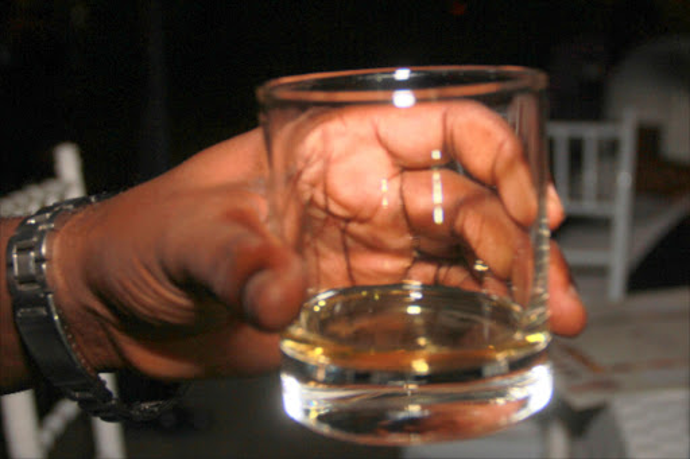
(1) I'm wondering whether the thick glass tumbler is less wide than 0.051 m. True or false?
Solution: False
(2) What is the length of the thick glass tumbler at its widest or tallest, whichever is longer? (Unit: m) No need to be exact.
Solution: A ruler laid along the thick glass tumbler would read about 0.10 m.
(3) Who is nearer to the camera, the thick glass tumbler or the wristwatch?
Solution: Between the thick glass tumbler and the wristwatch, the one more in the foreground is the thick glass tumbler.
